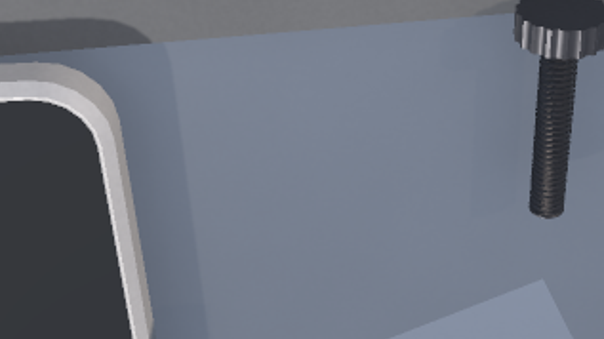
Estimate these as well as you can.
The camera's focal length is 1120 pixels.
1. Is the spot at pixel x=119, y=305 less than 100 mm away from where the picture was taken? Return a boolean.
False
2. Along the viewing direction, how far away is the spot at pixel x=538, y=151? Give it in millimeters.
Around 150 mm.
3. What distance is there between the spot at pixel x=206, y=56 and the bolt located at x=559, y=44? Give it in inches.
Around 1.8 in.
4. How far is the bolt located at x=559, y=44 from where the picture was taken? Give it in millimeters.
Around 136 mm.
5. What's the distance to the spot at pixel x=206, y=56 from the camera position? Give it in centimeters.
Around 15.0 cm.
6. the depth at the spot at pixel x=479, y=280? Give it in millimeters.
Around 172 mm.
